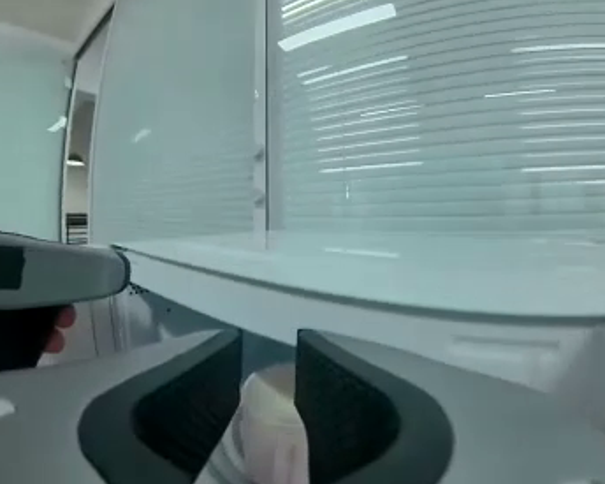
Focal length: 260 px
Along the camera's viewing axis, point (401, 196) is 45 centimetres out.
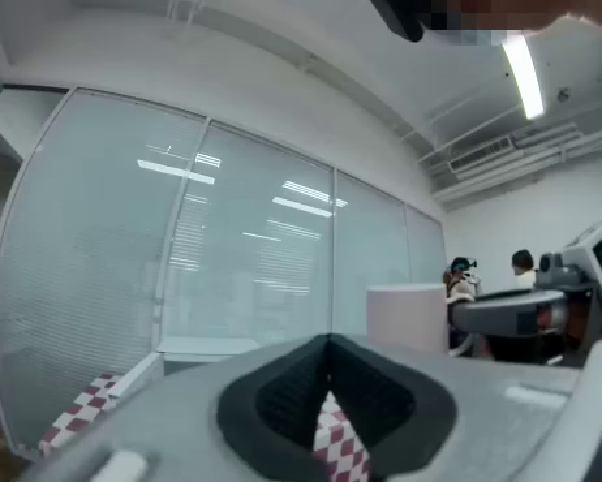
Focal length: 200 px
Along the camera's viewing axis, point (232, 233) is 132 centimetres out.
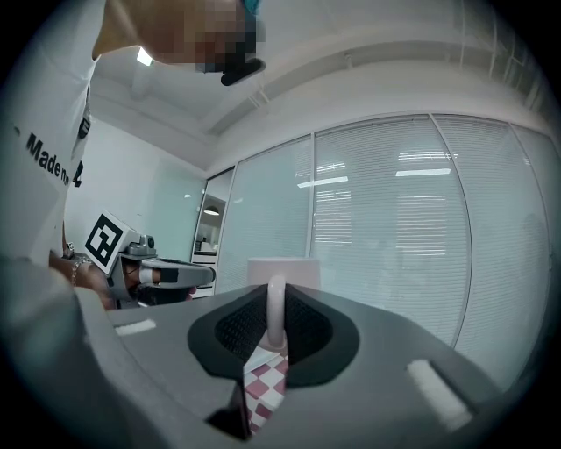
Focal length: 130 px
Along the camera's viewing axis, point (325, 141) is 118 centimetres out.
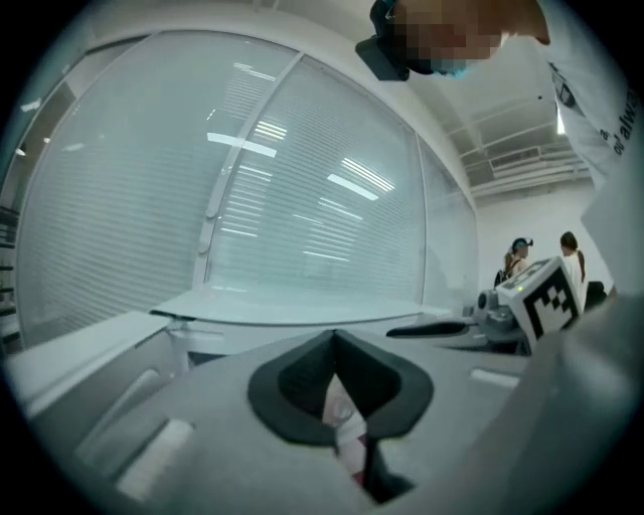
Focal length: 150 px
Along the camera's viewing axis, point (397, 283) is 83 centimetres out.
